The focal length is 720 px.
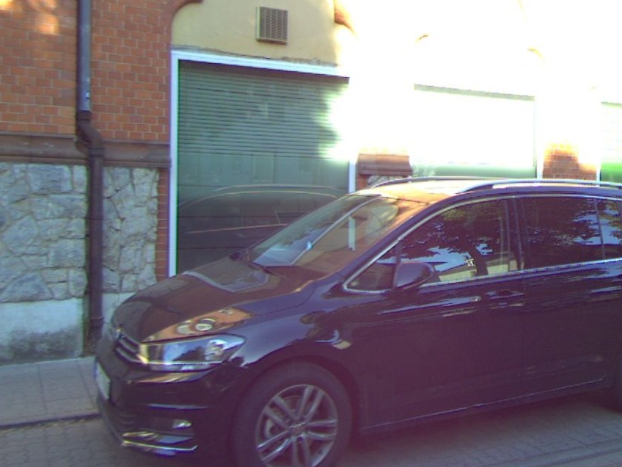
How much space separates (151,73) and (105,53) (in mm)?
449

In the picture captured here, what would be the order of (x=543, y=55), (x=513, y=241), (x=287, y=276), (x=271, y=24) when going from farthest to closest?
(x=543, y=55)
(x=271, y=24)
(x=513, y=241)
(x=287, y=276)

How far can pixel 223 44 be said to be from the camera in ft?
24.8

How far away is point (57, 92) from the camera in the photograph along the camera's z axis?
672cm

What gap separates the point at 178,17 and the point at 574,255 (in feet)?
15.4

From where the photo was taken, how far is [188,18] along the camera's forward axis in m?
7.43

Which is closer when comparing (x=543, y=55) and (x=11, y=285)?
(x=11, y=285)

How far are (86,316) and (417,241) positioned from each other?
3.20 metres

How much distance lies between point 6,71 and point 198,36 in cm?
179

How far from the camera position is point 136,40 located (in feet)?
23.6

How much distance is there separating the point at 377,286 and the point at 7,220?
3.84 metres

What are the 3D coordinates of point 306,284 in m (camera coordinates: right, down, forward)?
(-0.01, 0.27, 4.08)

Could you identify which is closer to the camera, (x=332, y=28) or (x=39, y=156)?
(x=39, y=156)

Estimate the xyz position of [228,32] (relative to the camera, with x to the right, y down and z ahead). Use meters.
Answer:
(-0.82, -1.99, 7.55)

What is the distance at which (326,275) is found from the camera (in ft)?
13.4

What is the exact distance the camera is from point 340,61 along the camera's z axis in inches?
317

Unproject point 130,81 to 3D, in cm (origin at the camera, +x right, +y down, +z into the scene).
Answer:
(-169, -140, 717)

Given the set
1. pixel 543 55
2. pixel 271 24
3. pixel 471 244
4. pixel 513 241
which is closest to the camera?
pixel 513 241

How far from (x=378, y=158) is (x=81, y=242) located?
3166 mm

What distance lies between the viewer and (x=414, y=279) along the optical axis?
166 inches

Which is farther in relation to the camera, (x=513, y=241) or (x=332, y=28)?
(x=332, y=28)

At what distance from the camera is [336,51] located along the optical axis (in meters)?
8.04

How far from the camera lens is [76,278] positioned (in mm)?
6791
